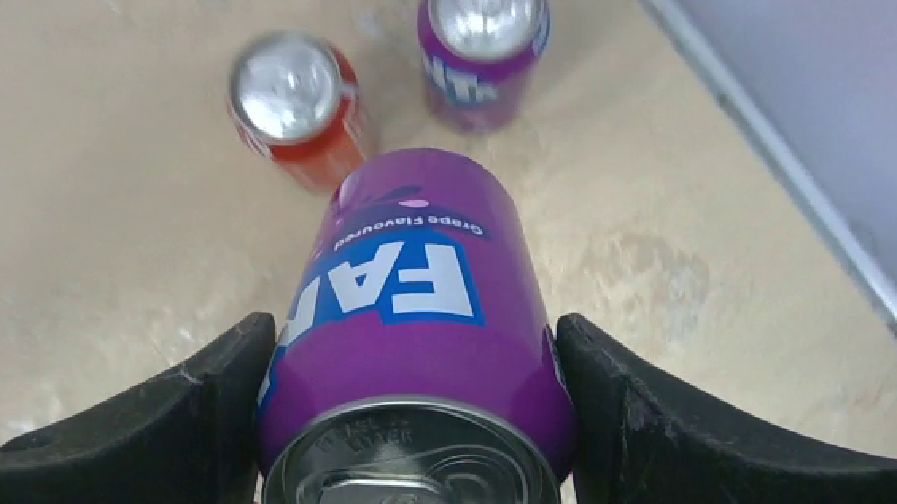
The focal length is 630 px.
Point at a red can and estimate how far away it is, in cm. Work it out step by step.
Position in the image: (293, 89)
Edge pixels: (255, 150), (349, 64)
Size in the image = √((349 - 255)² + (150 - 64)²) = 127 px
Physical size ≈ 6.1 cm
Distance from the camera = focal length · physical size / size in the image = 630 · 6.1 / 127 = 30.3 cm
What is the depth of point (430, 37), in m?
0.298
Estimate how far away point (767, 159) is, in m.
0.399
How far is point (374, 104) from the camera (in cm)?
40.7
